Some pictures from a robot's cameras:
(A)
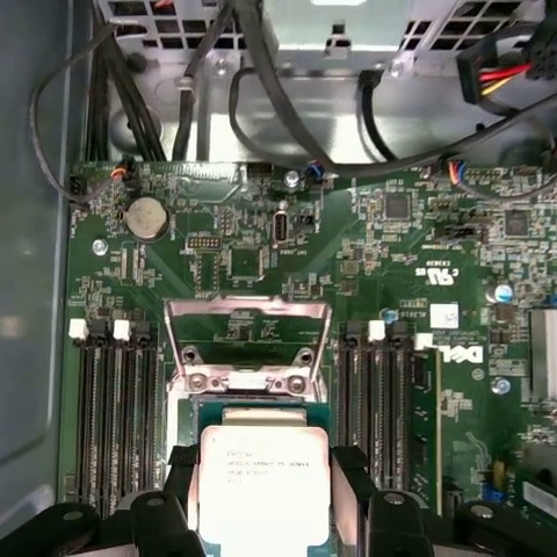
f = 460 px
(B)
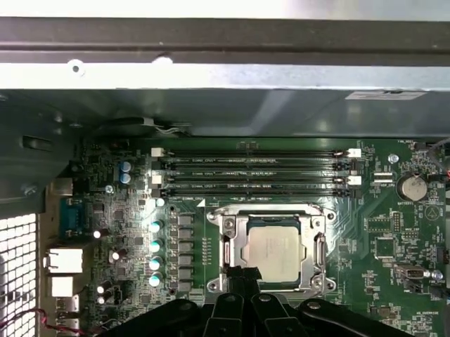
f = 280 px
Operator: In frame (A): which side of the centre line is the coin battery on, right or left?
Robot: left
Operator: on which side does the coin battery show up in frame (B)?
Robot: right
